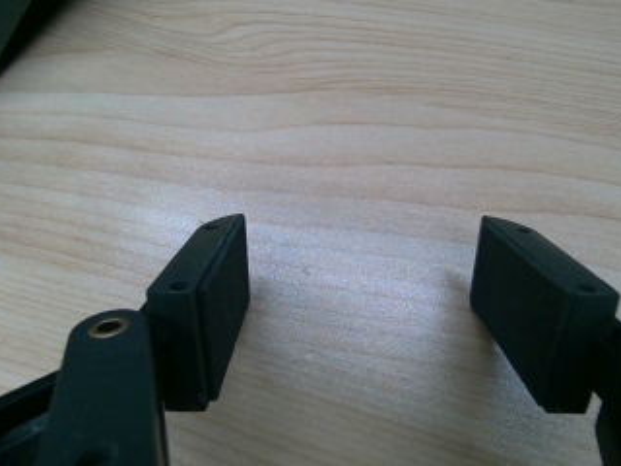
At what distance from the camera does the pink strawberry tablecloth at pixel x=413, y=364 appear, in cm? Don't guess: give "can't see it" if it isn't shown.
can't see it
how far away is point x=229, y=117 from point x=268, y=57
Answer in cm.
about 3.1cm
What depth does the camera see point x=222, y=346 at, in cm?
about 7.5cm
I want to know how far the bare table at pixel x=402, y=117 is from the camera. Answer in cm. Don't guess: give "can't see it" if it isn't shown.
about 14.0cm
